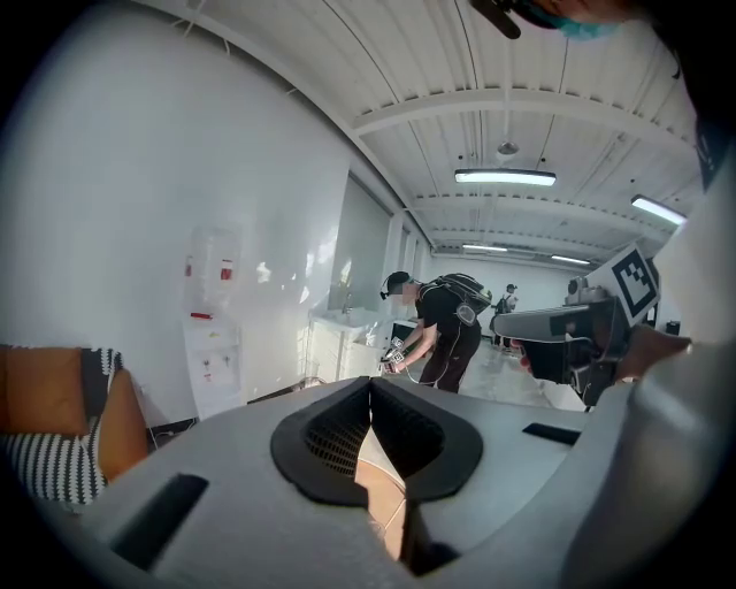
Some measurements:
Between the spot at pixel x=286, y=213 and the spot at pixel x=488, y=159, the one more in the foreground is the spot at pixel x=286, y=213.
The depth of the spot at pixel x=213, y=344 is 0.7 m.
The distance separating the spot at pixel x=429, y=254 and the spot at pixel x=285, y=250 is roughly 4.8 m.
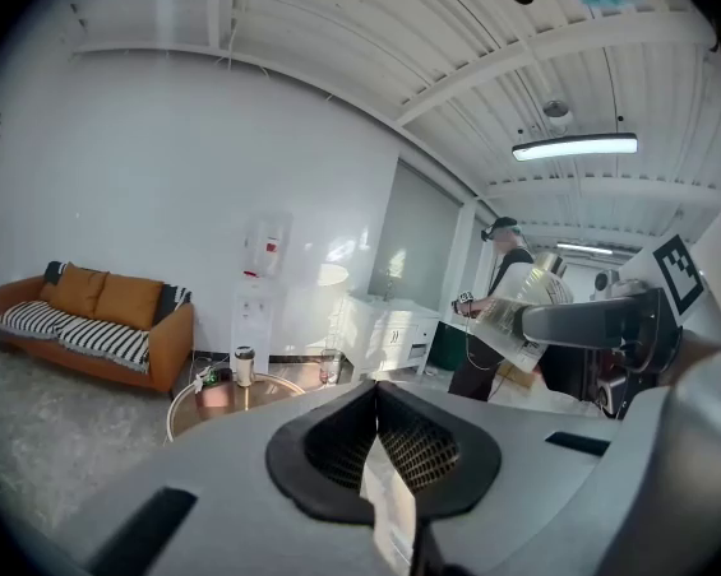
Between the spot at pixel x=231, y=168 and the spot at pixel x=380, y=224, the one more in the foreground is the spot at pixel x=231, y=168.
The depth of the spot at pixel x=252, y=219 is 1.3 m.
The distance separating the spot at pixel x=380, y=224 and the spot at pixel x=213, y=377 is roughly 1.9 m.
